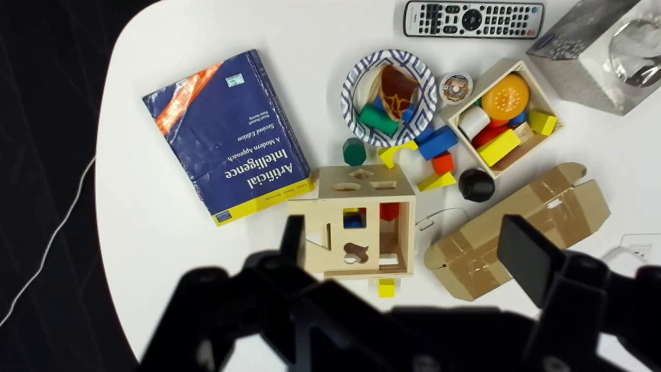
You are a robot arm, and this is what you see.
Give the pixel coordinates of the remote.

(x=472, y=20)

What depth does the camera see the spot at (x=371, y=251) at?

Roughly 0.566 metres

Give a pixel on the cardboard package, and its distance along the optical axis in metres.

(x=475, y=258), 0.655 metres

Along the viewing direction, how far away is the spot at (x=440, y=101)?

Roughly 0.610 metres

